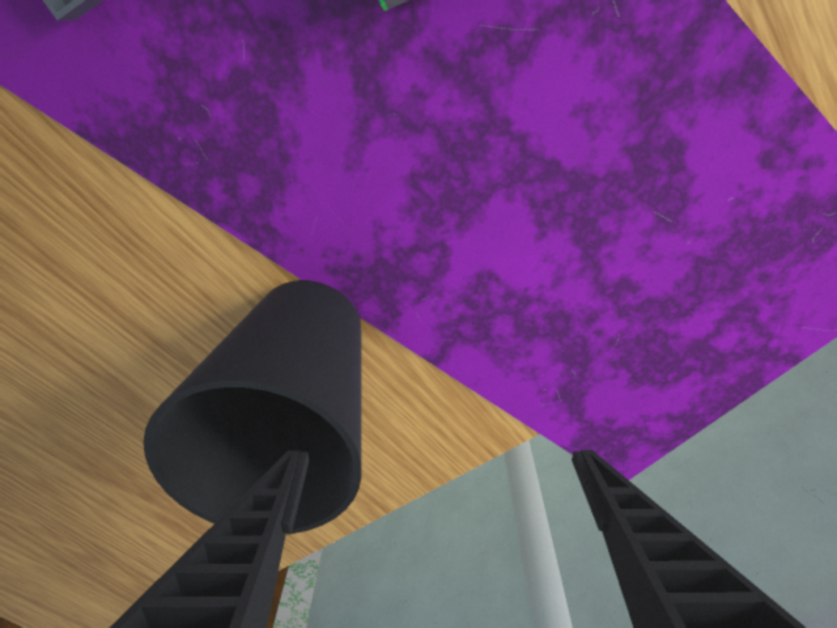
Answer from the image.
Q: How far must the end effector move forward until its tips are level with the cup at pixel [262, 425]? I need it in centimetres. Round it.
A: about 9 cm
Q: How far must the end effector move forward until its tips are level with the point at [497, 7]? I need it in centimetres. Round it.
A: about 13 cm
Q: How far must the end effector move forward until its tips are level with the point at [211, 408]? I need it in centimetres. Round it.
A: about 8 cm
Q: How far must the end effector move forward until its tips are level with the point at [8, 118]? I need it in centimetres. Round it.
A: about 14 cm
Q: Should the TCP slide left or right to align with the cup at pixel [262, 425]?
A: left
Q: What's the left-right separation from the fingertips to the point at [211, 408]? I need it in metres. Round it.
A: 0.11 m left
